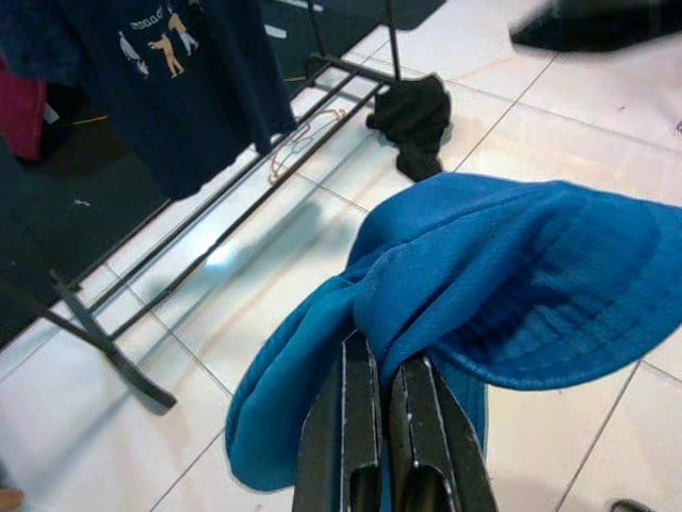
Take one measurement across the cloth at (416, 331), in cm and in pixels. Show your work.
Real size ≈ 12.2 cm
Opposite edges: (226, 436), (652, 202)
Size in pixels = √((652 − 226)² + (436 − 202)²) = 486 px
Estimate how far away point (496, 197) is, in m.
0.100
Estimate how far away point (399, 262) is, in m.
0.096
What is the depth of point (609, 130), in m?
1.191
